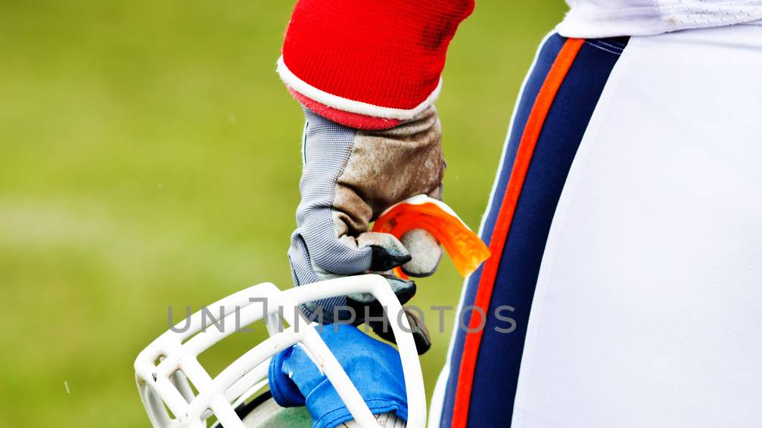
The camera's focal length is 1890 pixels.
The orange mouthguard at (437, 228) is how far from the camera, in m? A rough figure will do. Roughly 1.23 metres.
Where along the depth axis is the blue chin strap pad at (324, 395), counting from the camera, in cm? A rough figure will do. Roughly 120 centimetres from the viewpoint.
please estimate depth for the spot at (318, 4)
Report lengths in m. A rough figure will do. It's roughly 1.18 metres from the lens.
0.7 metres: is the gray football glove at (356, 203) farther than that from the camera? Yep.
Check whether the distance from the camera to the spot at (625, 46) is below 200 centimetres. Yep.
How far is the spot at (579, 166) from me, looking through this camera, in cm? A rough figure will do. It's about 119 centimetres away.
